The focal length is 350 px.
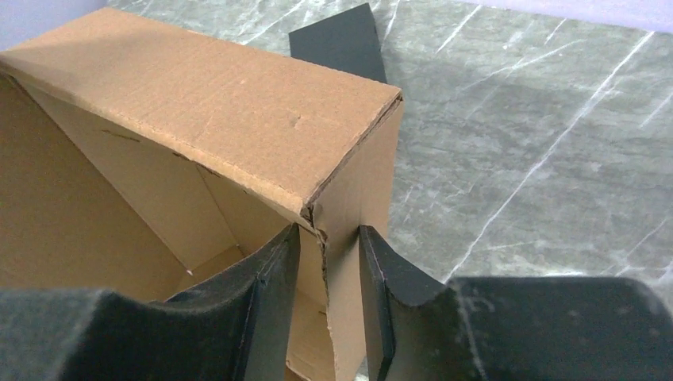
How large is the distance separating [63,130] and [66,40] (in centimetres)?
6.0

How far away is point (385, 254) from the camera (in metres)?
0.104

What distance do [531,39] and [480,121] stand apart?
9.6 cm

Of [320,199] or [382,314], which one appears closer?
[382,314]

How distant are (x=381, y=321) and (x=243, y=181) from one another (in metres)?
0.061

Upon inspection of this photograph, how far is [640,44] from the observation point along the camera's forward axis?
11.75 inches

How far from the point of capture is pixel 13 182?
7.37 inches

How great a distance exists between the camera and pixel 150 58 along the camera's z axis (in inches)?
5.92

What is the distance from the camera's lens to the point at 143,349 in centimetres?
4.0

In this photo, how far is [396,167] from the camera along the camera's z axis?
34.8 cm

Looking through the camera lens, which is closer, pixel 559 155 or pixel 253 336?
pixel 253 336

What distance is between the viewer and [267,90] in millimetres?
132

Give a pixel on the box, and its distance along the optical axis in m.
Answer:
(206, 95), 0.131 m

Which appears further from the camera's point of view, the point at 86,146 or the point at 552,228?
the point at 552,228

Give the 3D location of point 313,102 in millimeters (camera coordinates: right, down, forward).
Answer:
(-11, -32, 126)

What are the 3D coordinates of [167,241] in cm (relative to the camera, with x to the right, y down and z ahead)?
(-14.9, 4.5, 29.0)

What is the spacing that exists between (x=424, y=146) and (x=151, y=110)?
0.871 ft

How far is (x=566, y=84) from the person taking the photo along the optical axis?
0.312 metres
